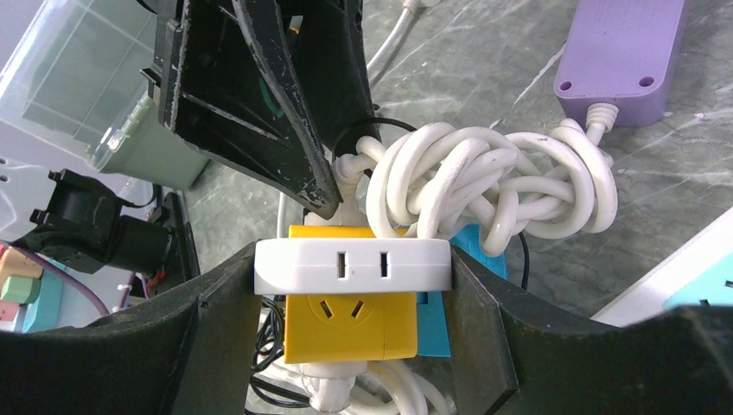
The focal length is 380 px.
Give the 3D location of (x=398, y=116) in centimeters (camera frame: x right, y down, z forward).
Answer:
(2.2, -7.6, 31.9)

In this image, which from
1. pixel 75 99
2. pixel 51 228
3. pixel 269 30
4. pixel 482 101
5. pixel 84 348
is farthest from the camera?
pixel 75 99

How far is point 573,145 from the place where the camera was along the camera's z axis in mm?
158

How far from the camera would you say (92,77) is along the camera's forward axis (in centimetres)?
39.6

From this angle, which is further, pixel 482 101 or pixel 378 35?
pixel 378 35

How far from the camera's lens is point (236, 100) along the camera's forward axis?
0.163 meters

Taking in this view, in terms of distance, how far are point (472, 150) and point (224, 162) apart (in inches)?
4.28

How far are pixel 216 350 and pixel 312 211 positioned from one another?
9.2 centimetres

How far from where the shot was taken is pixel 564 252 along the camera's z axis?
200 millimetres

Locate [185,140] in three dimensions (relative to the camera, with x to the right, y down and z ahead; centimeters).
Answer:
(-8.2, -2.8, 16.2)

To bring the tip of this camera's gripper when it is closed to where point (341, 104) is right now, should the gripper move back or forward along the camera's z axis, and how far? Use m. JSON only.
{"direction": "forward", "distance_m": 0.040}

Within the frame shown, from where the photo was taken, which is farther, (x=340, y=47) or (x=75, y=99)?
(x=75, y=99)

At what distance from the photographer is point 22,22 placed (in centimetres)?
37.6

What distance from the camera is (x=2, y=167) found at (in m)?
0.332

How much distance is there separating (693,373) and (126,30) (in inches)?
19.60

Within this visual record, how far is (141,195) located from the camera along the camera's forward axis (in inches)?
24.53

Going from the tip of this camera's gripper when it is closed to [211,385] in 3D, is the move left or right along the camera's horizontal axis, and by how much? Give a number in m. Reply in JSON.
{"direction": "left", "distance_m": 0.033}

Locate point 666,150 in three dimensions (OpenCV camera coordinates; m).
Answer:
(0.149, -0.028, 0.189)

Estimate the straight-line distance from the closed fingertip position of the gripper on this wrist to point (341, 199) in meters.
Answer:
0.034

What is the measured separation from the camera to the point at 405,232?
15.0 centimetres

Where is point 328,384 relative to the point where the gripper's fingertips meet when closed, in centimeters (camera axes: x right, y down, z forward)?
(-1.3, 5.5, 0.5)

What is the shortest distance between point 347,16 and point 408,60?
17.4cm

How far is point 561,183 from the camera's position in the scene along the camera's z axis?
0.156 m

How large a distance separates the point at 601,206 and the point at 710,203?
0.063 meters

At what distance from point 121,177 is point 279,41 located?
0.677 m

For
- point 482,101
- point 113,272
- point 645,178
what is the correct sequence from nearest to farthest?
point 645,178 < point 482,101 < point 113,272
